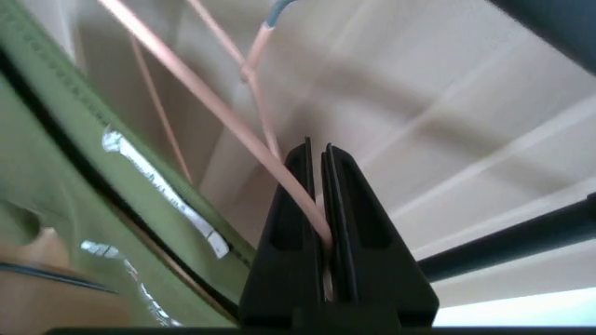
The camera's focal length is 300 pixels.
The estimated depth of the point at (482,305) from the camera is 0.920 m.
When the point at (20,287) and the point at (308,51) are compared by distance to the camera, the closer is the point at (308,51).
From where the picture was taken, the point at (42,308) is about 0.775 m away.
From the viewpoint of this photo, the point at (51,317) is 0.773 m away.
The camera's distance to the point at (48,303) comes out to 0.783 m.
The camera depth at the point at (31,288) is 0.785 m.
